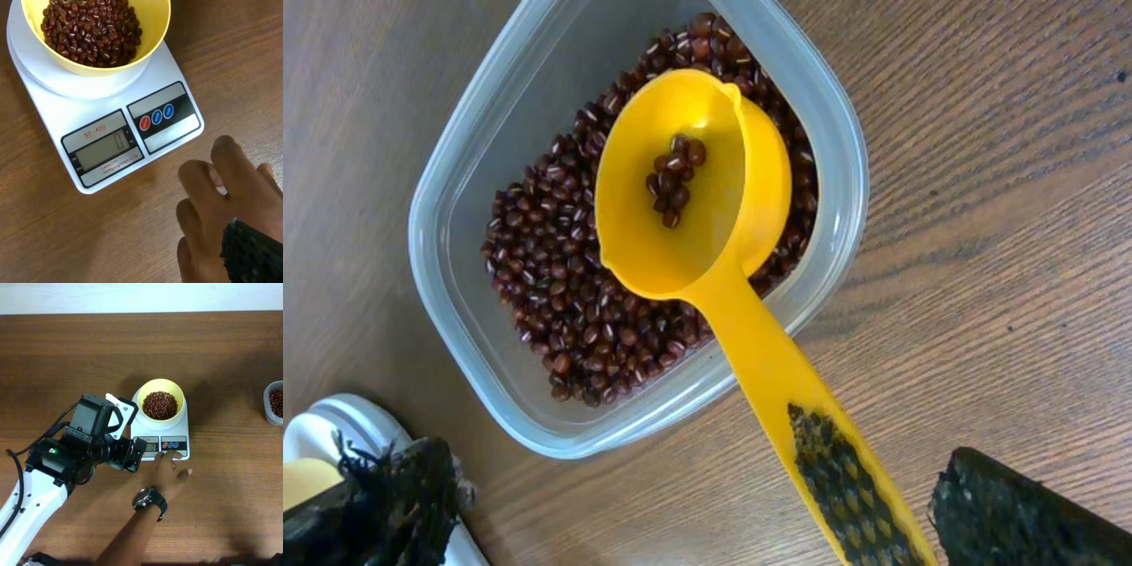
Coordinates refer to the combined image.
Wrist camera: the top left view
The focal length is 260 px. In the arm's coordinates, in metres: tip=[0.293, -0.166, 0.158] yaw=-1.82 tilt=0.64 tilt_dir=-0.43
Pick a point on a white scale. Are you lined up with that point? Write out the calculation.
White scale: at (108, 125)
Where the gripper would land, going straight down: (84, 202)
Gap right in the picture ~ 0.021 m
Gap up in the picture ~ 0.076 m
Picture right, in the arm's axes = (cos(yaw), sin(yaw)) = (cos(-1.82), sin(-1.82)) = (-0.247, -0.969)
Picture up, in the arm's axes = (-sin(yaw), cos(yaw)) = (0.969, -0.247)
Move = gap right * picture right + gap up * picture up = 0.021 * (-0.247, -0.969) + 0.076 * (0.969, -0.247) = (0.068, -0.039) m
New position = tip + move = (0.293, -0.166) + (0.068, -0.039) = (0.361, -0.205) m
Distance to move = sqrt(0.068**2 + (-0.039)**2) = 0.078 m
Lined up (within 0.02 m)? 0.078 >= 0.02, so no
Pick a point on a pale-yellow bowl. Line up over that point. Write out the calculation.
Pale-yellow bowl: at (92, 39)
Where the gripper would land, going straight down: (84, 202)
Gap right in the picture ~ 0.000 m
Gap up in the picture ~ 0.146 m
Picture right, in the arm's axes = (cos(yaw), sin(yaw)) = (cos(-1.82), sin(-1.82)) = (-0.247, -0.969)
Picture up, in the arm's axes = (-sin(yaw), cos(yaw)) = (0.969, -0.247)
Move = gap right * picture right + gap up * picture up = 0.000 * (-0.247, -0.969) + 0.146 * (0.969, -0.247) = (0.141, -0.036) m
New position = tip + move = (0.293, -0.166) + (0.141, -0.036) = (0.434, -0.202) m
Distance to move = sqrt(0.141**2 + (-0.036)**2) = 0.146 m
Already lined up (within 0.02 m)? 0.146 >= 0.02, so no
